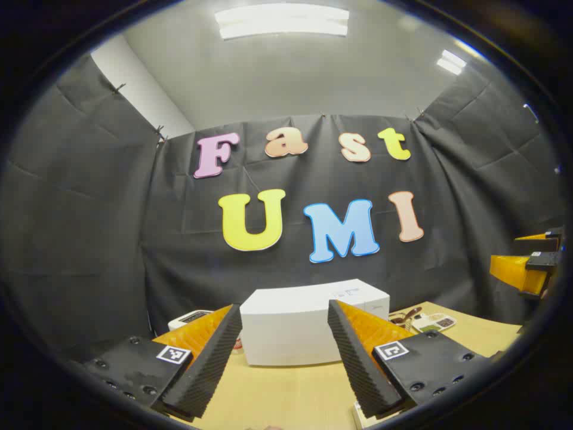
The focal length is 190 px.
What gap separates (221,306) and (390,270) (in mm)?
869

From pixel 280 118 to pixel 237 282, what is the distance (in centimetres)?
119.9

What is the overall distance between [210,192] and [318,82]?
201.5 cm

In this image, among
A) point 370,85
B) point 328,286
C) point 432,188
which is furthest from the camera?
point 370,85

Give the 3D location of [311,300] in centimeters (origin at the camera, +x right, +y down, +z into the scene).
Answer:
(8.0, 29.7, 53.2)

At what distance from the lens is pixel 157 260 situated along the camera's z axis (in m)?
0.84

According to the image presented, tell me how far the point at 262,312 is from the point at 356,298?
0.27m

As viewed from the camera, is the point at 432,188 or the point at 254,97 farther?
the point at 254,97

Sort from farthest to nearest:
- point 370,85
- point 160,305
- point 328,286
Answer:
point 370,85, point 160,305, point 328,286

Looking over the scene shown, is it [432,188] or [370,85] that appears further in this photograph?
[370,85]

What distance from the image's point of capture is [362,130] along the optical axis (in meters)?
1.13

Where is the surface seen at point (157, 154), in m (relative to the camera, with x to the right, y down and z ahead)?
(-0.908, -0.495, 1.061)

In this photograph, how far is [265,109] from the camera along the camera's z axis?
222.3cm

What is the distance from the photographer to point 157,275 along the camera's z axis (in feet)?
2.68

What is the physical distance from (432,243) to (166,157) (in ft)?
5.88

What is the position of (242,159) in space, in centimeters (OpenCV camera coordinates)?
(-26.4, -38.1, 107.7)

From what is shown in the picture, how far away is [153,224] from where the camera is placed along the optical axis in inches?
35.22

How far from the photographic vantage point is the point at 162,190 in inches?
38.04

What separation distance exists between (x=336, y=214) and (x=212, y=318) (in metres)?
0.89

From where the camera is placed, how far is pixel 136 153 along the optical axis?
85.1cm

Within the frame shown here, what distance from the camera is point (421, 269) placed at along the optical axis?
2.652ft

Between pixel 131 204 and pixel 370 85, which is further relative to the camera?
pixel 370 85

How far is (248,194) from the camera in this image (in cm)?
97.6
